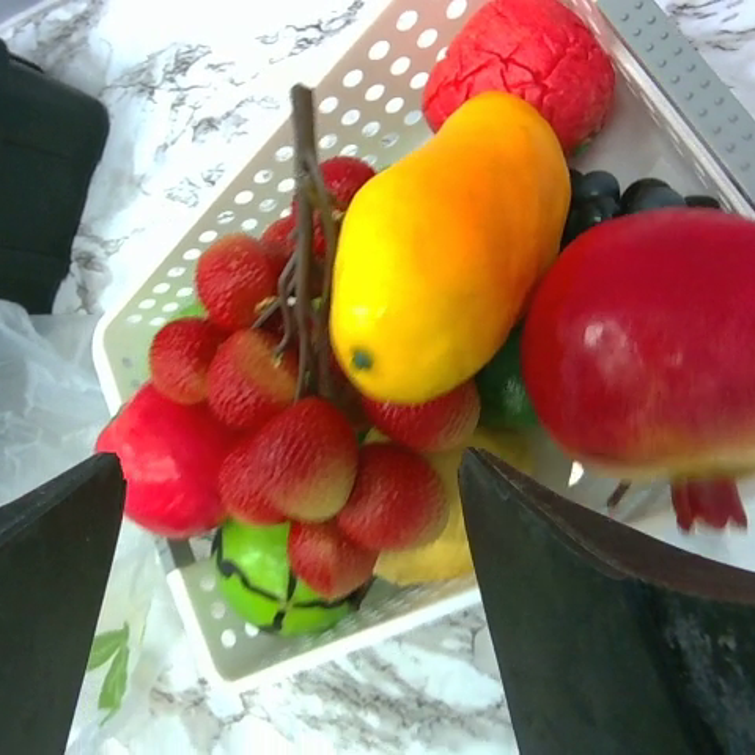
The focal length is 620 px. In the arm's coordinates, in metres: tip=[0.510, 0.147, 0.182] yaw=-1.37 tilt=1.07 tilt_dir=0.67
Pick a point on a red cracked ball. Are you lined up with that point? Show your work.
Red cracked ball: pixel (526, 47)
Where the gripper would land, going straight down: (432, 444)
Gap right in the image: about 0.023 m
Gap up in the image: about 0.138 m
Image right, in the arm's axes = (cos(yaw), sin(yaw)) = (cos(-1.37), sin(-1.37)) = (0.199, -0.980)
Image up, in the arm's axes = (-sin(yaw), cos(yaw)) = (0.980, 0.199)
Move = gap right * image right + gap up * image up = 0.023 * (0.199, -0.980) + 0.138 * (0.980, 0.199) = (0.140, 0.005) m
Goal = tip + move = (0.510, 0.147) + (0.140, 0.005) = (0.650, 0.152) m
Distance to move = sqrt(0.140^2 + 0.005^2) = 0.140 m
Lined up (within 0.02 m)? 0.140 >= 0.02, so no
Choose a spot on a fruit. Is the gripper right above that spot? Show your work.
Fruit: pixel (434, 279)
Where the gripper would land, going straight down: (432, 444)
Gap right in the image: about 0.024 m
Gap up in the image: about 0.045 m
Image right, in the arm's axes = (cos(yaw), sin(yaw)) = (cos(-1.37), sin(-1.37)) = (0.199, -0.980)
Image up, in the arm's axes = (-sin(yaw), cos(yaw)) = (0.980, 0.199)
Move = gap right * image right + gap up * image up = 0.024 * (0.199, -0.980) + 0.045 * (0.980, 0.199) = (0.049, -0.015) m
Goal = tip + move = (0.510, 0.147) + (0.049, -0.015) = (0.559, 0.132) m
Distance to move = sqrt(0.049^2 + (-0.015)^2) = 0.051 m
Lined up (within 0.02 m)? 0.051 >= 0.02, so no
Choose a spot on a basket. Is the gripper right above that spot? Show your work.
Basket: pixel (691, 117)
Where the gripper would land, going straight down: (432, 444)
Gap right in the image: about 0.075 m
Gap up in the image: about 0.091 m
Image right, in the arm's axes = (cos(yaw), sin(yaw)) = (cos(-1.37), sin(-1.37)) = (0.199, -0.980)
Image up, in the arm's axes = (-sin(yaw), cos(yaw)) = (0.980, 0.199)
Move = gap right * image right + gap up * image up = 0.075 * (0.199, -0.980) + 0.091 * (0.980, 0.199) = (0.104, -0.055) m
Goal = tip + move = (0.510, 0.147) + (0.104, -0.055) = (0.614, 0.092) m
Distance to move = sqrt(0.104^2 + (-0.055)^2) = 0.118 m
Lined up (within 0.02 m)? 0.118 >= 0.02, so no
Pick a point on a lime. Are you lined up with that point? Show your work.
Lime: pixel (260, 589)
Where the gripper would land, going straight down: (432, 444)
Gap right in the image: about -0.095 m
Gap up in the image: about -0.069 m
Image right, in the arm's axes = (cos(yaw), sin(yaw)) = (cos(-1.37), sin(-1.37)) = (0.199, -0.980)
Image up, in the arm's axes = (-sin(yaw), cos(yaw)) = (0.980, 0.199)
Move = gap right * image right + gap up * image up = -0.095 * (0.199, -0.980) + (-0.069) * (0.980, 0.199) = (-0.087, 0.079) m
Goal = tip + move = (0.510, 0.147) + (-0.087, 0.079) = (0.423, 0.226) m
Distance to move = sqrt((-0.087)^2 + 0.079^2) = 0.118 m
Lined up (within 0.02 m)? 0.118 >= 0.02, so no
